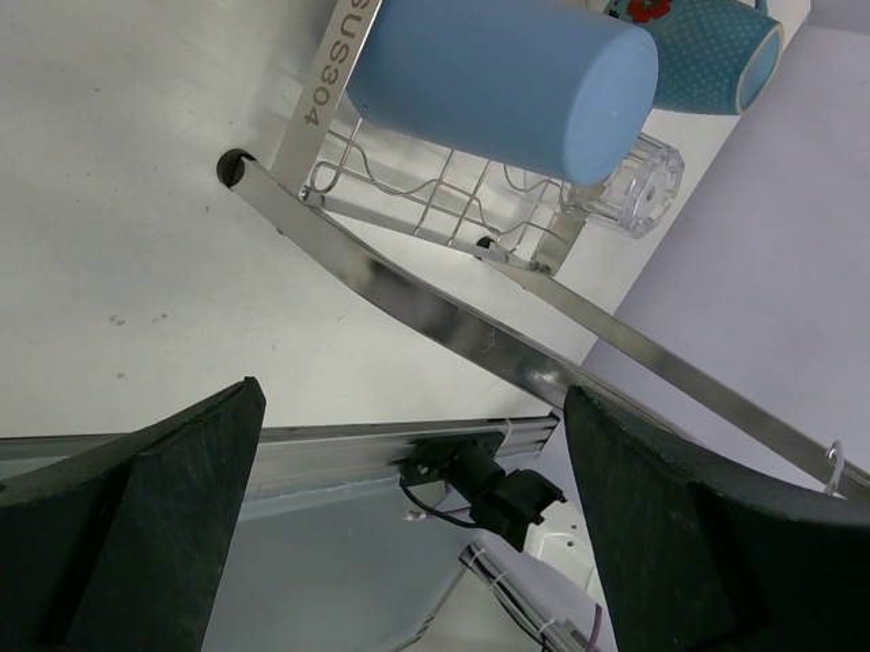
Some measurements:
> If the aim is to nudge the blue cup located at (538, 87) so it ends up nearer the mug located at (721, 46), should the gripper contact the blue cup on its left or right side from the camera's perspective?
left
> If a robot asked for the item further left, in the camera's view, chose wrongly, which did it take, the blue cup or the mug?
the mug
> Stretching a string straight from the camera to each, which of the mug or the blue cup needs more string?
the mug
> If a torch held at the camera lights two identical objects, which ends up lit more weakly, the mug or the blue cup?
the mug
